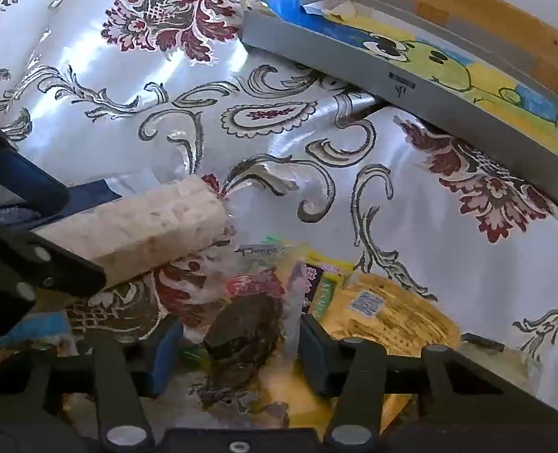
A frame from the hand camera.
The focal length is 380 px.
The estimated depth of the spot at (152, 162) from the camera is twenty-six centimetres.
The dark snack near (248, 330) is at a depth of thirteen centimetres.
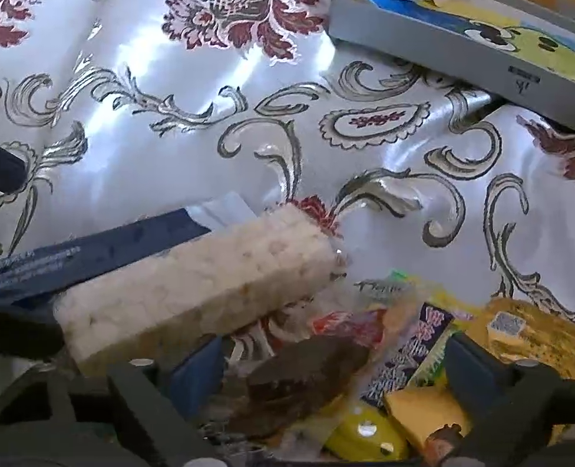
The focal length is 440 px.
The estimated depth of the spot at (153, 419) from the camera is seven centimetres.
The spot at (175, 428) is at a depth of seven centimetres.
